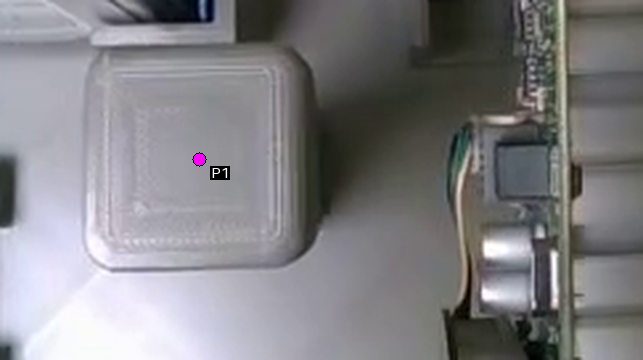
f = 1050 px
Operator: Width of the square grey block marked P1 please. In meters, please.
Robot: ~0.03 m.
